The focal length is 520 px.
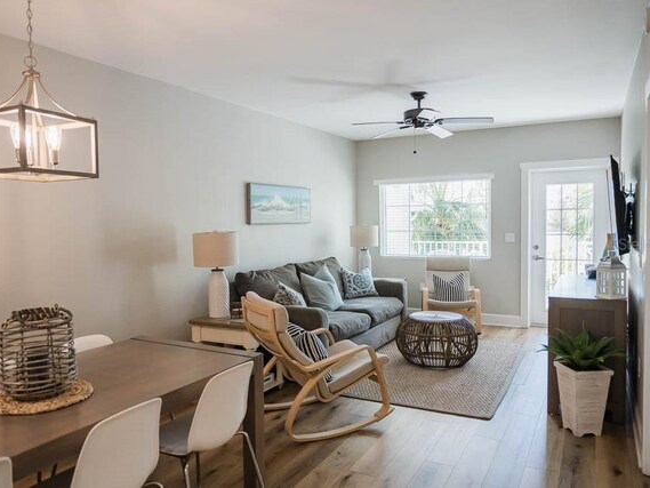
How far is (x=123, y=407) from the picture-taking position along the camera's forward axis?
182cm

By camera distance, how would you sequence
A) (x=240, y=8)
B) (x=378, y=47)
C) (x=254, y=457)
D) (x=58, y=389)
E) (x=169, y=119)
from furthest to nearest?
(x=169, y=119) > (x=378, y=47) > (x=240, y=8) > (x=254, y=457) > (x=58, y=389)

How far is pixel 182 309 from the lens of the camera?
4372 mm

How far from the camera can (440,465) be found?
2.91 meters

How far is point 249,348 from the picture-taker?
3983mm

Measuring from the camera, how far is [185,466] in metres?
2.08

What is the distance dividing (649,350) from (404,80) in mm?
2653

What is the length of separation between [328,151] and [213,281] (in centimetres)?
304

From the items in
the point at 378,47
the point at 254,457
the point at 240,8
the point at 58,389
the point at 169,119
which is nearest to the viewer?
the point at 58,389

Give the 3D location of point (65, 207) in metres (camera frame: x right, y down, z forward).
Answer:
(-1.73, -0.24, 3.43)

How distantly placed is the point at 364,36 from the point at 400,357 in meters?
3.12

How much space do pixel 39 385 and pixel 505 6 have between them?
9.39 feet

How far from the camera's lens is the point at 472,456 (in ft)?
9.85

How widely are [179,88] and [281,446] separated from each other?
2.95m

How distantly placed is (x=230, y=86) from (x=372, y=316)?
8.50 ft

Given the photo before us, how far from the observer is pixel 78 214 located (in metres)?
3.50

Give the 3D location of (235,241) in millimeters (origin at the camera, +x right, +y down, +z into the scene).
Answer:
(-728, -19, 4207)

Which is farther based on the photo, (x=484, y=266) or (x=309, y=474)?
(x=484, y=266)

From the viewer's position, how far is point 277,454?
308cm

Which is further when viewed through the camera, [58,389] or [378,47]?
[378,47]

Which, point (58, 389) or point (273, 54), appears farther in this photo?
point (273, 54)

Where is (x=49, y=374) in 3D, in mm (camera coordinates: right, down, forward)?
(-999, 472, 1864)

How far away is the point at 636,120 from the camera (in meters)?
3.66
